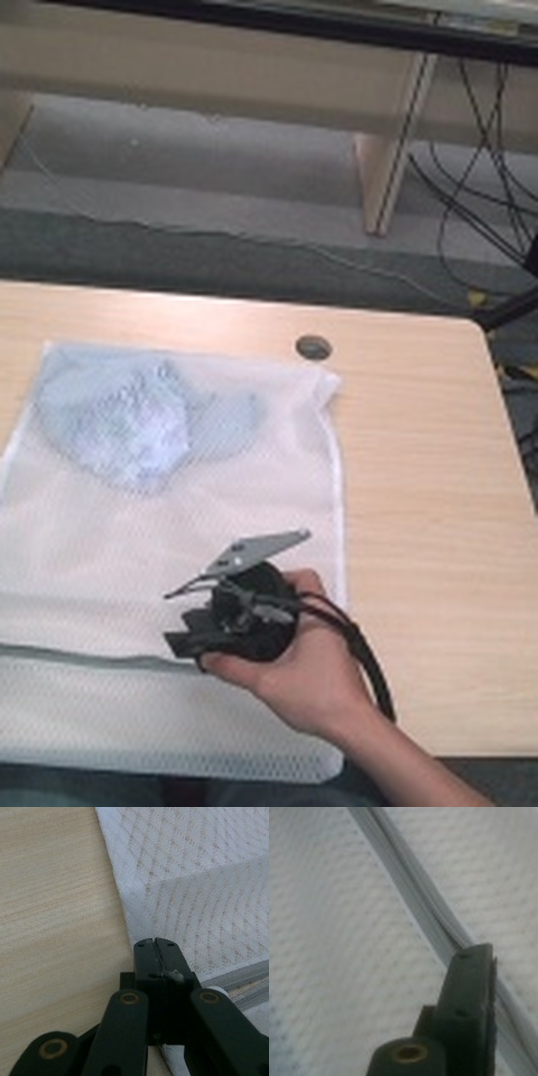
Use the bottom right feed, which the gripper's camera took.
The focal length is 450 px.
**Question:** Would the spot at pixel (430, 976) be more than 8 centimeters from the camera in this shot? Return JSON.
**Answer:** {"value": true}

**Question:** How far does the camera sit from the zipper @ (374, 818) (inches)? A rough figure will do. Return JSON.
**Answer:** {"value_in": 9}

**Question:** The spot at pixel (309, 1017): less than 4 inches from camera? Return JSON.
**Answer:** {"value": false}

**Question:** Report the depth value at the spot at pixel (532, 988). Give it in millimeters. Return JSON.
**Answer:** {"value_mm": 160}

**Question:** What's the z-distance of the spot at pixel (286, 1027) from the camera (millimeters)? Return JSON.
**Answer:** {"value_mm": 195}

